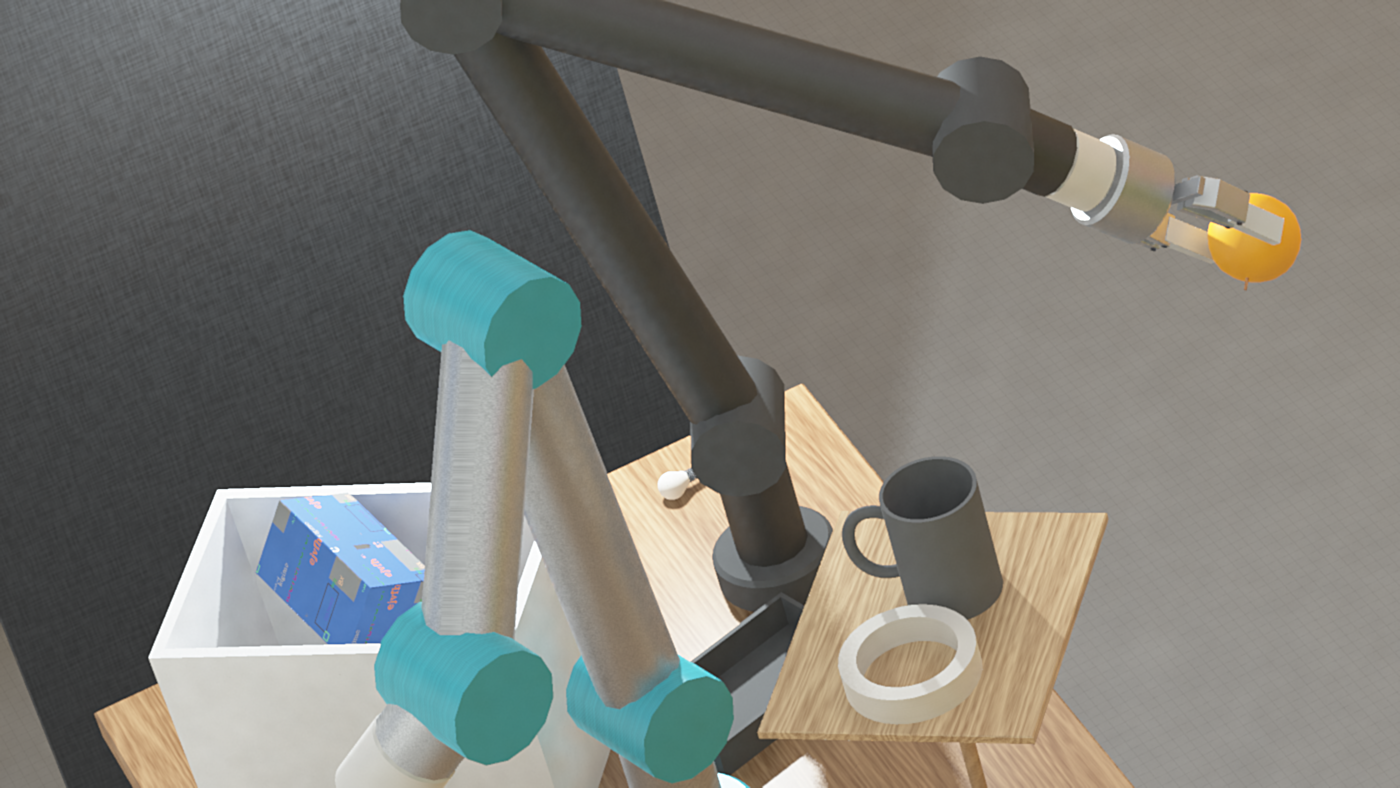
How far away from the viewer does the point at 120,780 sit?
18.467ft

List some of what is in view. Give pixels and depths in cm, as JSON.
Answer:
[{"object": "mug", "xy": [933, 536], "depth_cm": 444.8}, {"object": "bulb", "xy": [675, 483], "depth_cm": 514.6}]

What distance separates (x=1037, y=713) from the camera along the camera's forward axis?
4.403 meters

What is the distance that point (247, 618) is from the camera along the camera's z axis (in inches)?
195.80

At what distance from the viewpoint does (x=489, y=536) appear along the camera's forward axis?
172.86 inches

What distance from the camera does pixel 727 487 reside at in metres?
4.941

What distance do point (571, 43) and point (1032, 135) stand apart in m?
0.361

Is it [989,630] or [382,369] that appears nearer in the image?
[989,630]

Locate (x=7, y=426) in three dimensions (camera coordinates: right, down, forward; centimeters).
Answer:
(-60.8, 2.9, 537.8)

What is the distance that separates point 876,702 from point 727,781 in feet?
1.372

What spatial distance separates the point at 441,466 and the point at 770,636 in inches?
25.31

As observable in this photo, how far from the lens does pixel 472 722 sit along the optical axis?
4.354 m

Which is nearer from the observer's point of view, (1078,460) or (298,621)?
(298,621)

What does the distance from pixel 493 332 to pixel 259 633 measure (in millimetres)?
680

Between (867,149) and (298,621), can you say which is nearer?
(298,621)

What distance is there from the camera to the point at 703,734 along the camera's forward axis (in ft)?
15.408

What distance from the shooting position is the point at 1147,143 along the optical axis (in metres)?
6.736

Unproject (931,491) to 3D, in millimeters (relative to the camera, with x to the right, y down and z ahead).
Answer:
(171, 72, 4513)
